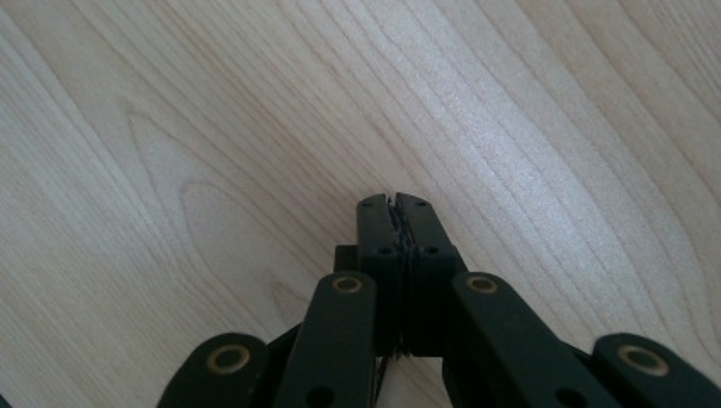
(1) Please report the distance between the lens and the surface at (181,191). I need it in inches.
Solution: Around 4.6 inches
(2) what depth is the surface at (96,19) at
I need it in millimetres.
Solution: Around 112 millimetres
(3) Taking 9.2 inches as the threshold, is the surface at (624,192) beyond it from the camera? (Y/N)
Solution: N
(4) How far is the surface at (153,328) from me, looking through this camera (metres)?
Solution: Around 0.121 metres
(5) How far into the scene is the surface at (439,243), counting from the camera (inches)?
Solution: Around 3.1 inches
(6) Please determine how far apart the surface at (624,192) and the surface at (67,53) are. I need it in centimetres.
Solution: Around 17.6 centimetres
